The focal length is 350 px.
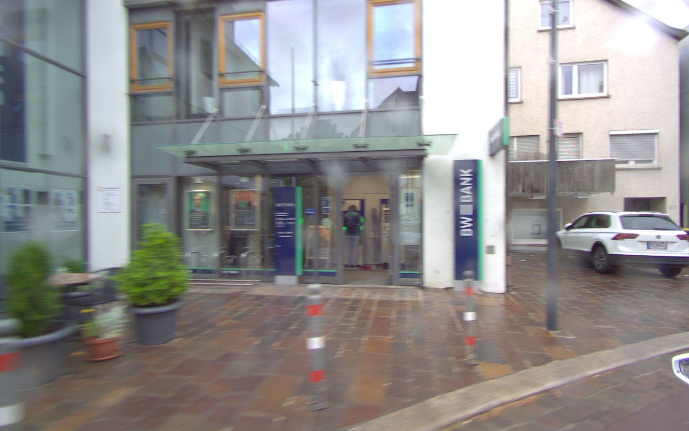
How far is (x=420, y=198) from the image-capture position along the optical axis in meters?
7.06

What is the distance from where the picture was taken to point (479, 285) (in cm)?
689

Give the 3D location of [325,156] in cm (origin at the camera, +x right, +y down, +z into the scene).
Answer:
(-45, -120, 718)

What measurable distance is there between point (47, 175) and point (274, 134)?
5.83 meters

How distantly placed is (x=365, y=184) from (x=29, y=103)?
851cm

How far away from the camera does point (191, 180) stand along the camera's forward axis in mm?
8214

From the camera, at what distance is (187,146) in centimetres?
666

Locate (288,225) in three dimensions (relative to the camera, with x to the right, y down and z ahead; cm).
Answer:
(-120, 14, 724)

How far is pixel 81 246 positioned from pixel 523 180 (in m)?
13.6

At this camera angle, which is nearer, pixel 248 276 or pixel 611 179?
pixel 248 276

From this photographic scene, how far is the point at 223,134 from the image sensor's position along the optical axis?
7723mm

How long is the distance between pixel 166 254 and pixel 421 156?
4.89m

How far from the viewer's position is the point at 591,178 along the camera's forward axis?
12.4 metres

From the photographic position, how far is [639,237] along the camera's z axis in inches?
346

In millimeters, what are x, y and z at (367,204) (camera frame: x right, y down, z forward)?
(608, -397, 10585)

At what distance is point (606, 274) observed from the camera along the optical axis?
28.6 feet

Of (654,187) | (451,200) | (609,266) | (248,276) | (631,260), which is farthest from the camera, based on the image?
(654,187)

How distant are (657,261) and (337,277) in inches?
315

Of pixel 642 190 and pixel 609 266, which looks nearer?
pixel 609 266

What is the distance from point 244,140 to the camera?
6.33 meters

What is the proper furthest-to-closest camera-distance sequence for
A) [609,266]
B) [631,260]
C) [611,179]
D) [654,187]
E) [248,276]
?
[654,187], [611,179], [609,266], [631,260], [248,276]

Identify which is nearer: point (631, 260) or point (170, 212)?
point (170, 212)

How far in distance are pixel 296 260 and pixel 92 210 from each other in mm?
5088
